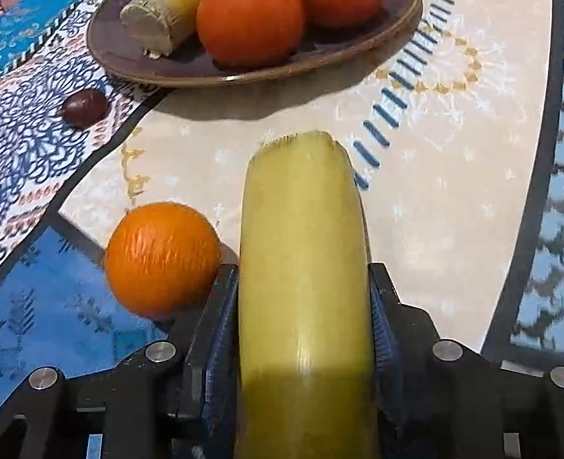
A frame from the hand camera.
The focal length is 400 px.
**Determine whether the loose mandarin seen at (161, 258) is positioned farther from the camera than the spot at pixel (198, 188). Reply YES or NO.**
NO

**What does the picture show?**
A gripper is around a thick yellow-green cut stalk above a patterned cloth, with an orange fruit beside it and a dark plate of produce behind.

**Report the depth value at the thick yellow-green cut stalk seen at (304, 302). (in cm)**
9.5 cm

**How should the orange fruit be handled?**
Grip it gently around its sides so the soft skin isn't squashed or torn.

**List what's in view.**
A yellow-green cut stalk, orange fruits, a dark plate, a small dark brown oval item, a patterned cloth and black gripper fingers.

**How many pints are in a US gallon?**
Eight pints.

